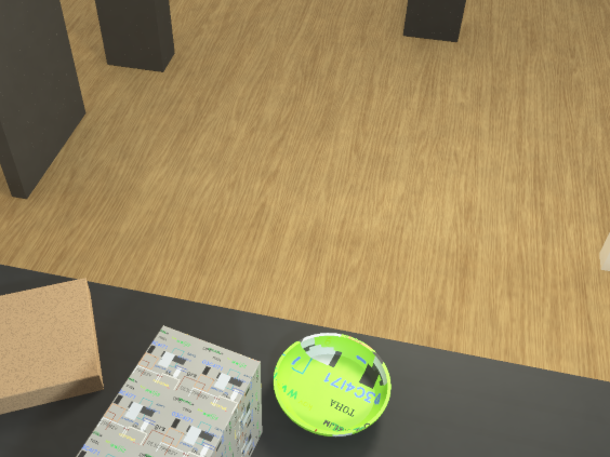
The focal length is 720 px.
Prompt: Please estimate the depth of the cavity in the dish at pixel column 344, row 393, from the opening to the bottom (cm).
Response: 1.9

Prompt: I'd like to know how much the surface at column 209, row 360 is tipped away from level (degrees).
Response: 0

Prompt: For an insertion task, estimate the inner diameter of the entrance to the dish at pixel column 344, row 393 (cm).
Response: 11.4

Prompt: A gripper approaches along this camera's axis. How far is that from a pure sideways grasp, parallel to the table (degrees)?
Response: 46

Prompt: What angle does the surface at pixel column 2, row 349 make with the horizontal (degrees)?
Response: 0

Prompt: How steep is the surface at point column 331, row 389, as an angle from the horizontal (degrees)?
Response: 0

